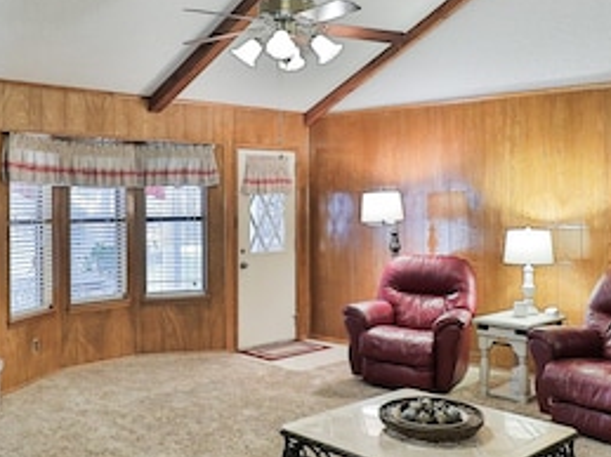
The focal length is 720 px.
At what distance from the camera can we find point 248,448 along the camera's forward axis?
4227 millimetres

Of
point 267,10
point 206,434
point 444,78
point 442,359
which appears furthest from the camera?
point 444,78

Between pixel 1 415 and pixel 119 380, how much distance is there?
41.0 inches

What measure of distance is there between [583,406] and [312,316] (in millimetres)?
3527

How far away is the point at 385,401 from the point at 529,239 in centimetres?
226

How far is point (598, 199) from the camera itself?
17.9 ft

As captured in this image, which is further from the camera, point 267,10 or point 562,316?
point 562,316

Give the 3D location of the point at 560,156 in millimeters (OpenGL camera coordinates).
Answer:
(1974, 567, -5644)

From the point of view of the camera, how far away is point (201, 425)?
464 cm

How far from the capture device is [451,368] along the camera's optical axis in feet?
17.4

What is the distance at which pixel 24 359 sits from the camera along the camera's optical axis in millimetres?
5610

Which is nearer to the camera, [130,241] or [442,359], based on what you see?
[442,359]

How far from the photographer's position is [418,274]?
596 cm

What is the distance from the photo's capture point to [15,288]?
5582 millimetres

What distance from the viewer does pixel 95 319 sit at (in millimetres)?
6215

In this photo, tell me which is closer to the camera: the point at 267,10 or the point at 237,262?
the point at 267,10

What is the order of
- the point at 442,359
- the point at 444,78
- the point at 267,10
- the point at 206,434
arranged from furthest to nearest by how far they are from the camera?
the point at 444,78, the point at 442,359, the point at 206,434, the point at 267,10

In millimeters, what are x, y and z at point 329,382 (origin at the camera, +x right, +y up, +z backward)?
(179, -1191, -5719)

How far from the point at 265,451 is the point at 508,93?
3496 mm

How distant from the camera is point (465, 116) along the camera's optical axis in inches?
244

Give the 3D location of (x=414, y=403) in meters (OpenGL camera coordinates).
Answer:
(0.49, -0.79, -3.33)

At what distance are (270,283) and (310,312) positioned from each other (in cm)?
62

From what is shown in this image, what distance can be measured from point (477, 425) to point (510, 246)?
246 cm
